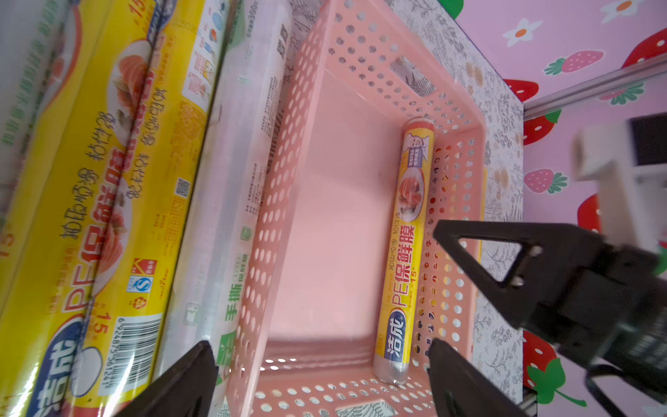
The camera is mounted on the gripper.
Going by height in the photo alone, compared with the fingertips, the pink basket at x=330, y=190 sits higher.
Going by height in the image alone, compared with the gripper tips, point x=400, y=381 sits lower.
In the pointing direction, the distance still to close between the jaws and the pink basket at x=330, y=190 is 18.1 centimeters.
